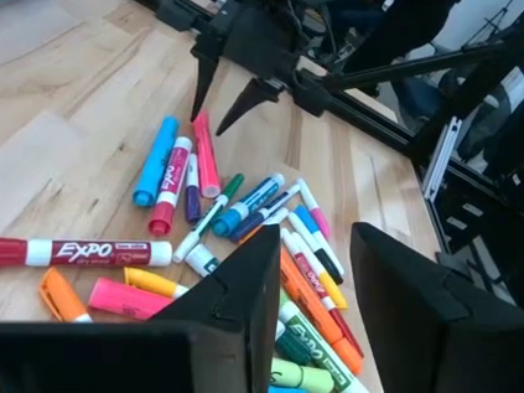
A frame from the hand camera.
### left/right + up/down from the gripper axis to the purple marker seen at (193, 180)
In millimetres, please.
The gripper should go 93 millimetres to the left and 77 millimetres down.

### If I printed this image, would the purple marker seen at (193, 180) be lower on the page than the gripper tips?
No.

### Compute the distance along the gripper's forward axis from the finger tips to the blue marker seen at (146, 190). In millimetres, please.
Around 204 millimetres forward.

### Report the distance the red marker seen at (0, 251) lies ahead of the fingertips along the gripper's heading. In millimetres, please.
Roughly 111 millimetres.

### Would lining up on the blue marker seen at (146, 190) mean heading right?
No.

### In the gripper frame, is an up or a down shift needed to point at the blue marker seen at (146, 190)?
In the gripper's own frame, pointing straight at the blue marker seen at (146, 190) requires the gripper to move down.

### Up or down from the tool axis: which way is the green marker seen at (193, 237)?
To aim directly at the green marker seen at (193, 237), the end effector must shift, in its own frame, down.

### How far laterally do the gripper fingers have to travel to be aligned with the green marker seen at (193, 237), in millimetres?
Looks like 84 millimetres to the left.

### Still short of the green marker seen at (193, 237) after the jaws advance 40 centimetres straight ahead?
No.

